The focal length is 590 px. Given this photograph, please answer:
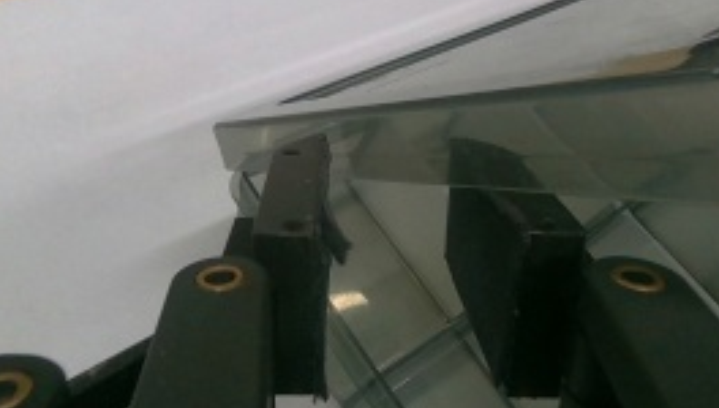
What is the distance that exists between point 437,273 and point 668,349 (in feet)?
0.448

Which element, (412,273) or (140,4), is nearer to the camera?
(412,273)

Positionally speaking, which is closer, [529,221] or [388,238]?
[529,221]

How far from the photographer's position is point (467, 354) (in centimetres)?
18.9

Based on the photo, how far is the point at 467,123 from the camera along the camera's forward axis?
0.269 feet

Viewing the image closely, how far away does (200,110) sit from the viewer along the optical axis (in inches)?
8.32

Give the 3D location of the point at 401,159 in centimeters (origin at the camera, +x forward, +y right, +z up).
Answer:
(9.4, 0.7, 0.7)

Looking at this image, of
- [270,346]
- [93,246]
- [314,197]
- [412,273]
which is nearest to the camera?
[270,346]

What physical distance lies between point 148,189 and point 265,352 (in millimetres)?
144

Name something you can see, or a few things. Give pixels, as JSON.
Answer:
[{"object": "lid", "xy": [627, 58]}]

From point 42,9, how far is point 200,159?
0.090 m

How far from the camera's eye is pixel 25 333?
159 mm

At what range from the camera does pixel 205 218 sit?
0.625 ft

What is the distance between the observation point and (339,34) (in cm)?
24.9

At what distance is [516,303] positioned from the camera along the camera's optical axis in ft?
0.267

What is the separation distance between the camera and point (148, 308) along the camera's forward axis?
0.563ft

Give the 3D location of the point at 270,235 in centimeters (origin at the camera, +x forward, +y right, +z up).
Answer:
(7.8, -1.2, -0.4)

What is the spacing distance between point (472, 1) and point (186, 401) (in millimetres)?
266
